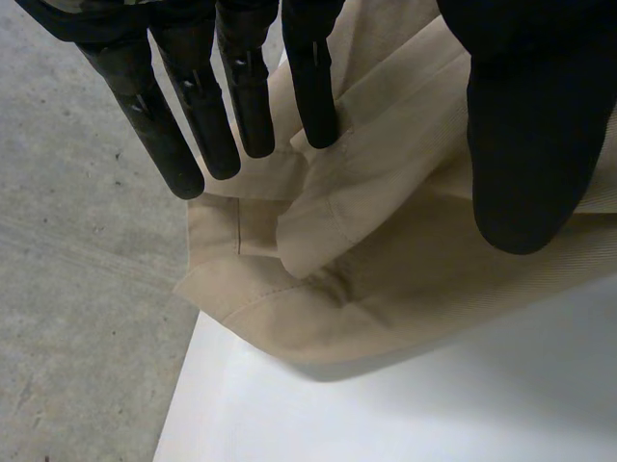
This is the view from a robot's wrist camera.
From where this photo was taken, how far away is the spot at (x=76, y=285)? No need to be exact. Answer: 17in
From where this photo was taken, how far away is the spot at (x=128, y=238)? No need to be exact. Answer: 19in
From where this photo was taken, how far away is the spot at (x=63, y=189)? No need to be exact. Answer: 18in
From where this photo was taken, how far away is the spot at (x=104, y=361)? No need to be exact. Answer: 17in
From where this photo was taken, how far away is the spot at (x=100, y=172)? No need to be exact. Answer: 19in
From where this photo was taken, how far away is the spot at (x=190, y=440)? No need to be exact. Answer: 13in
